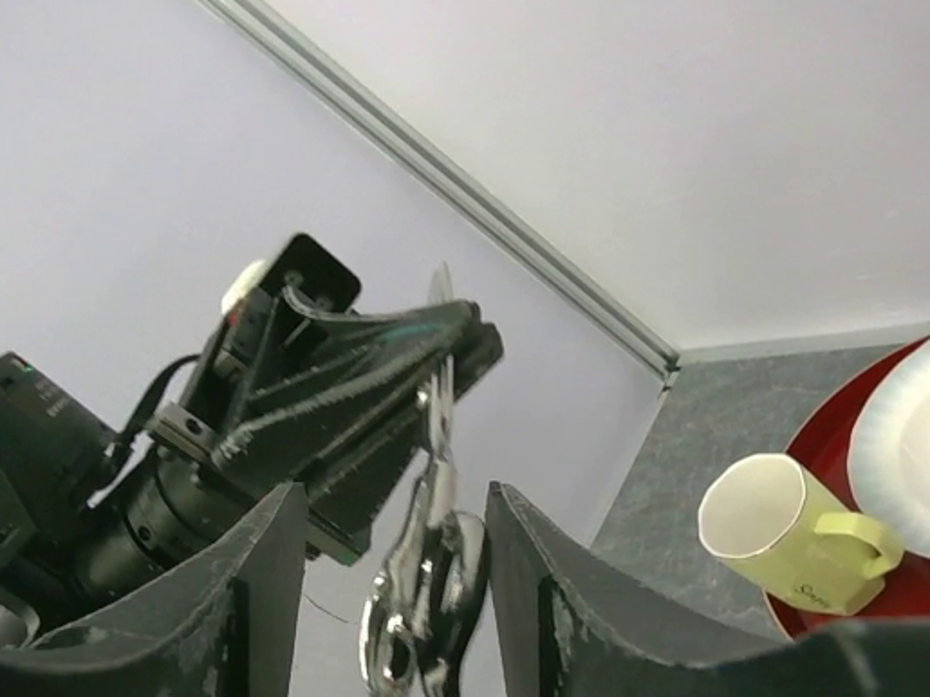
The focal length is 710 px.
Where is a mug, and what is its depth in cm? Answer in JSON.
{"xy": [773, 524], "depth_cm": 46.2}
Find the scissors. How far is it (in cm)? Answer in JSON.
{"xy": [423, 605], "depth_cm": 14.1}
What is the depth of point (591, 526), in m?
0.808
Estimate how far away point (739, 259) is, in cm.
67.2
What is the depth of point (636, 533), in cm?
73.7
